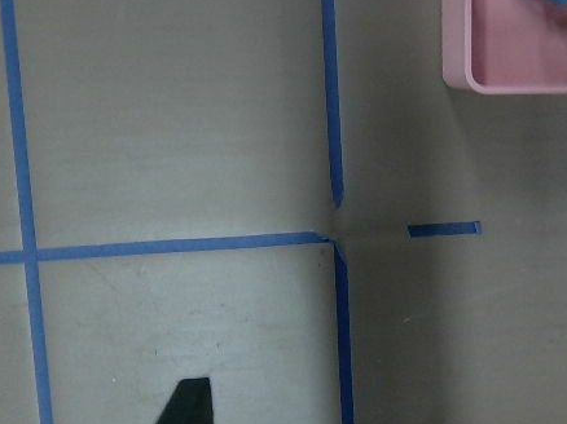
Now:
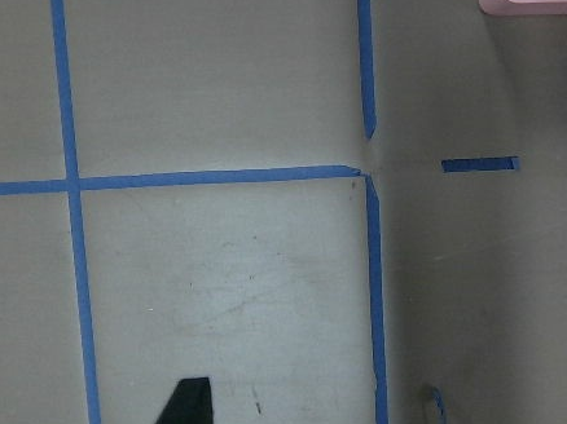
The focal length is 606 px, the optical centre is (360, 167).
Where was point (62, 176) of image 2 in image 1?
[19, 247]
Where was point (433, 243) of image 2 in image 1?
[399, 306]
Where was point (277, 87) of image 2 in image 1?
[245, 156]
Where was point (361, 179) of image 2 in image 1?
[330, 245]
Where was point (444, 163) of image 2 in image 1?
[411, 229]
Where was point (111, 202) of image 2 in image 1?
[72, 273]
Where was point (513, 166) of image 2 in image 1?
[476, 230]
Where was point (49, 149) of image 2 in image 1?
[5, 220]
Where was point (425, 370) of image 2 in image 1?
out of view
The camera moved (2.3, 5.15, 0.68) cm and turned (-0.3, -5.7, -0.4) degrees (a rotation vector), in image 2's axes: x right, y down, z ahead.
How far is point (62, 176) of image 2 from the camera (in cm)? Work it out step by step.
In image 1: (19, 247)
Lens distortion: small
Corrected for the turn = (19, 247) rotated by (0.3, 5.7, 0.4) degrees = (94, 238)
Shift in y = 238 - 176 = 62 px
Pixels from centre = 238 - 167 = 71 px
Depth = (focal length * move down - pixels from centre * move ahead) / shift = (606 * 5.15 - 71 * 0.68) / 62 = (3120.9 - 48.28) / 62 = 3072.62 / 62 = 49.6 cm
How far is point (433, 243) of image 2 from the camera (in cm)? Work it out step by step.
In image 1: (399, 306)
Lens distortion: small
Corrected for the turn = (399, 306) rotated by (0.3, 5.7, 0.4) degrees = (459, 305)
Shift in y = 305 - 243 = 62 px
Pixels from centre = 305 - 167 = 138 px
Depth = (focal length * move down - pixels from centre * move ahead) / shift = (606 * 5.15 - 138 * 0.68) / 62 = (3120.9 - 93.84) / 62 = 3027.06 / 62 = 48.8 cm
